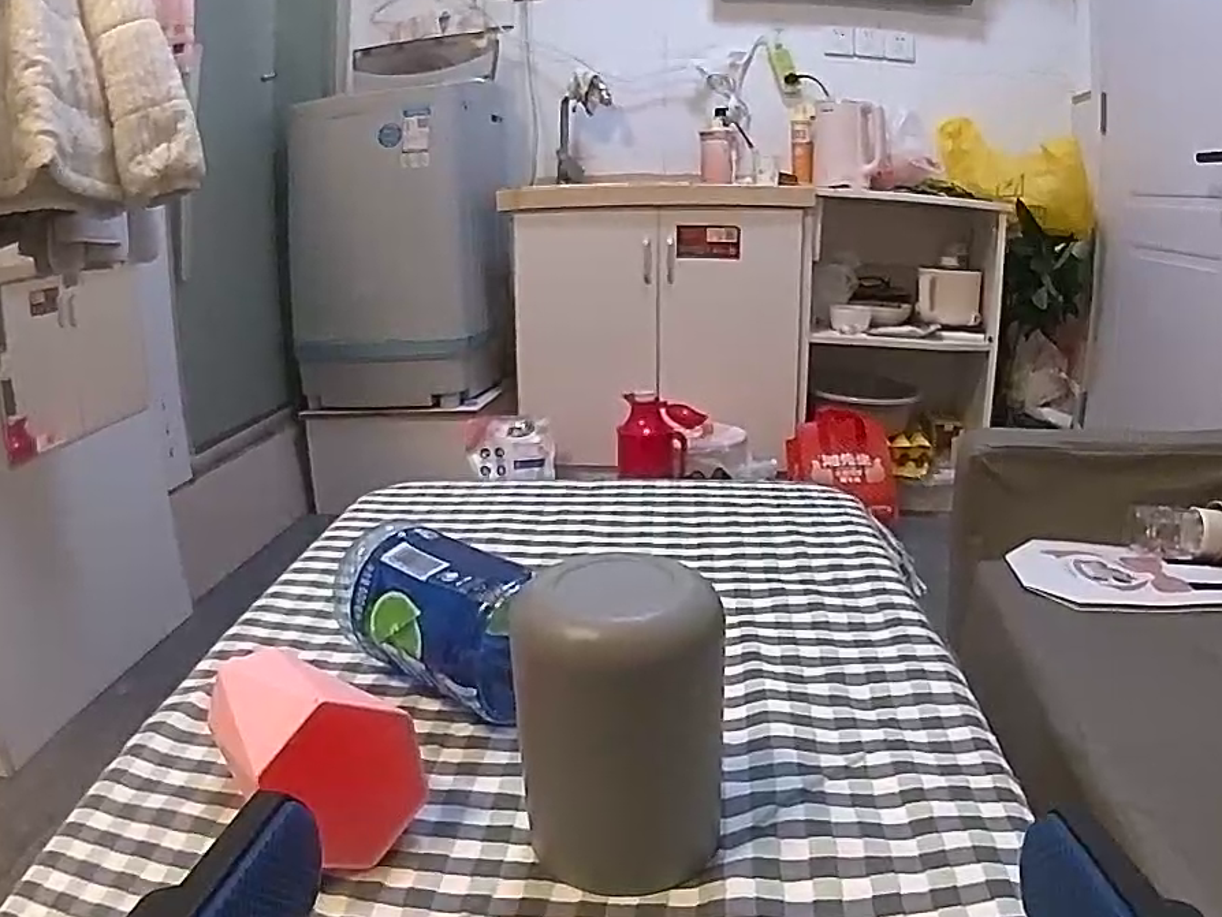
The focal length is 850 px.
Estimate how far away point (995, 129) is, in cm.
206.5
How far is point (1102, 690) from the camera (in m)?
0.767
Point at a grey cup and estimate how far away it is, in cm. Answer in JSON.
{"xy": [618, 722], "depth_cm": 25.0}
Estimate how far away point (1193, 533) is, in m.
1.028
